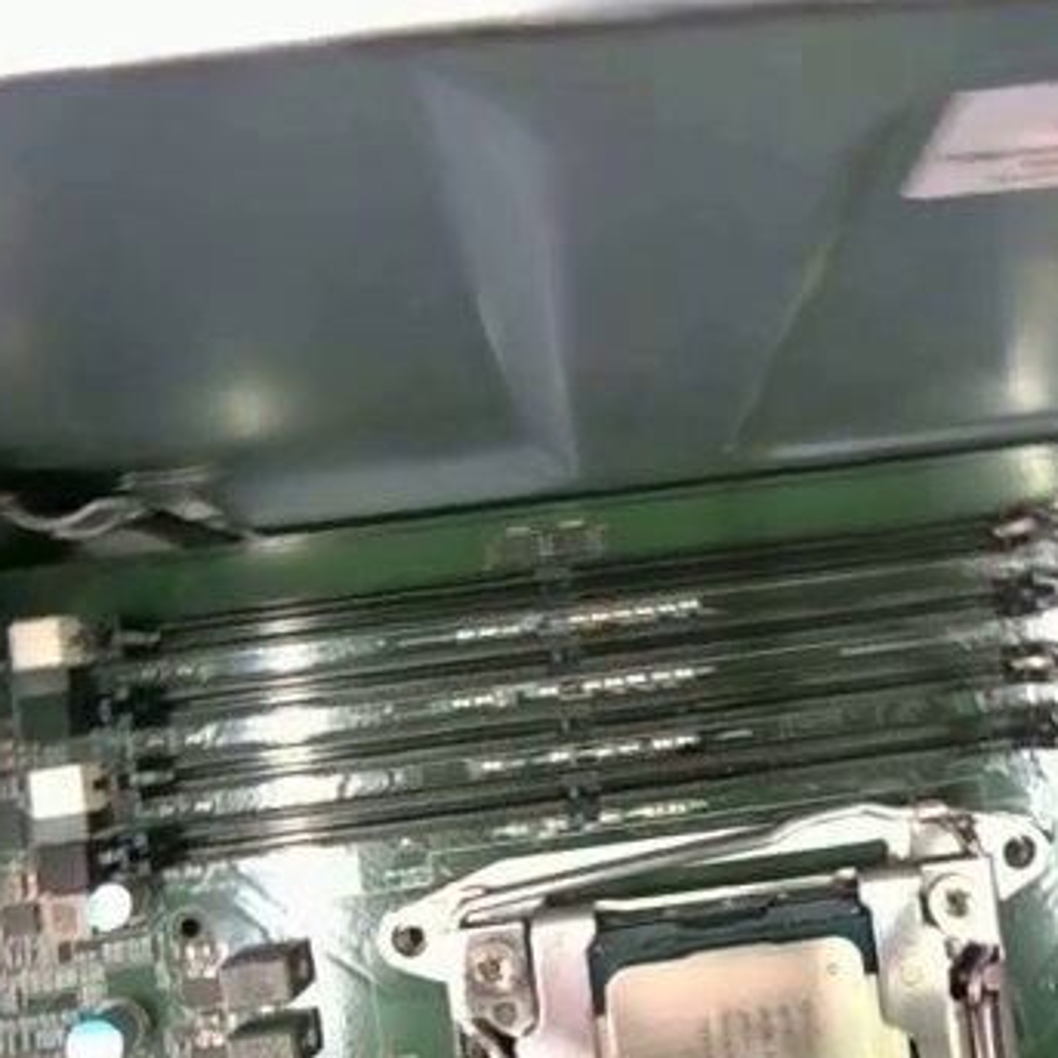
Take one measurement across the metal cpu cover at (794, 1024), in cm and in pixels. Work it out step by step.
Real span ≈ 8.3 cm
Endpoints: (455, 1028), (1010, 1023)
Span in pixels = √((1010 − 455)² + (1028 − 1023)²) = 555 px
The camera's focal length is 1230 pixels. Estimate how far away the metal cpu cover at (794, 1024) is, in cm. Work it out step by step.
Distance from the camera = focal length × real span ÷ span in pixels = 1230 × 8.3 ÷ 555 = 18.4 cm
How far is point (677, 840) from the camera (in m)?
0.186
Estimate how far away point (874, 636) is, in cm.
18.8
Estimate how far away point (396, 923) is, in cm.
18.3
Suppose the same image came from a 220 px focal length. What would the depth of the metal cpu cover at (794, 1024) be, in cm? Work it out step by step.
Distance from the camera = focal length × real span ÷ span in pixels = 220 × 8.3 ÷ 555 = 3.3 cm
